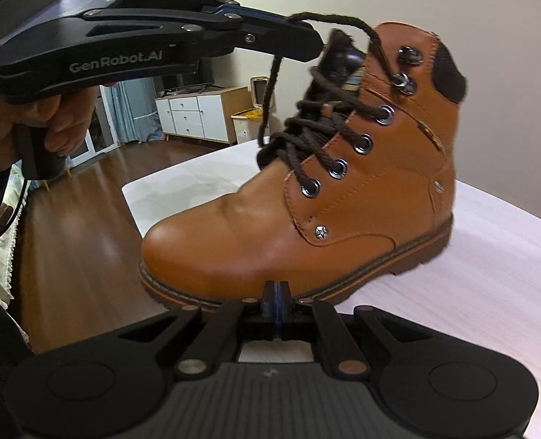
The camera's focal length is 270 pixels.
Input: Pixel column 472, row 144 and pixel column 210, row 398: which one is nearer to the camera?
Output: pixel column 210, row 398
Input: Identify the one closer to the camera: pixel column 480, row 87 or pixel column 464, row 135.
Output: pixel column 480, row 87
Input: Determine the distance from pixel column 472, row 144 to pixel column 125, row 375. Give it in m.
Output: 1.78
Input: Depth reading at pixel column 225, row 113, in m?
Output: 2.30
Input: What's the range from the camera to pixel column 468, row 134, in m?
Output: 1.24
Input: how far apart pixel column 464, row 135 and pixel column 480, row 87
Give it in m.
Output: 0.32
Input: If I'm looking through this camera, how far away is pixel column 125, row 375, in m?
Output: 0.05
